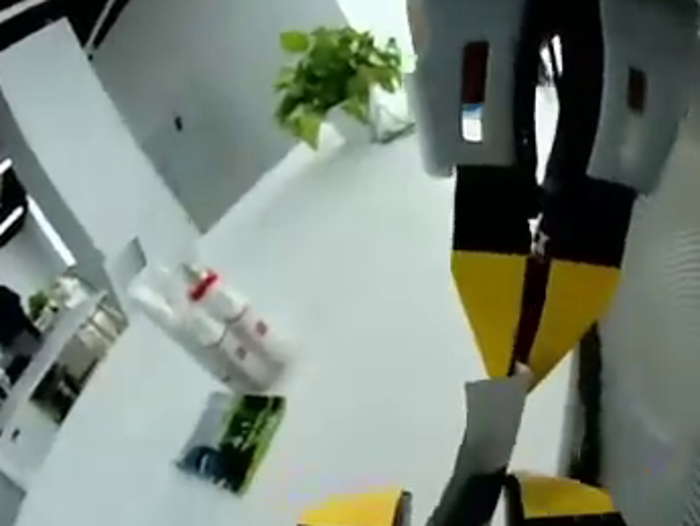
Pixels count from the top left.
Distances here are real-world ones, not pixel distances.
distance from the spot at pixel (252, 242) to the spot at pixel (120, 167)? about 230.7 centimeters
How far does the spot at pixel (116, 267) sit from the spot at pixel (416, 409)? about 170.7 centimeters
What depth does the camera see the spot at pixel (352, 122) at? about 106.9 centimeters
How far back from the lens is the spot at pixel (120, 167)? about 265.7 centimeters
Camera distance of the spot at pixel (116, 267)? about 165.4 centimeters
